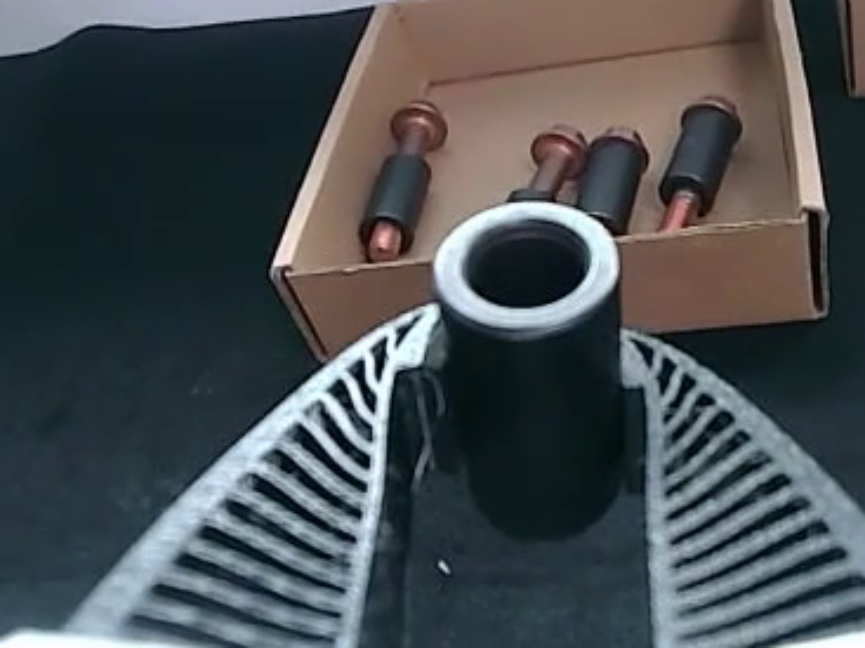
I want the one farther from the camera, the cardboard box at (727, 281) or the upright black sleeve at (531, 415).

the cardboard box

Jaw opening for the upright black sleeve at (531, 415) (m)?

0.020 metres

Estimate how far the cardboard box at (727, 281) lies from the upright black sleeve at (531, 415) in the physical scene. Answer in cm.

18.3 centimetres

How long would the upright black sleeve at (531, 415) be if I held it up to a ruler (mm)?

41 millimetres

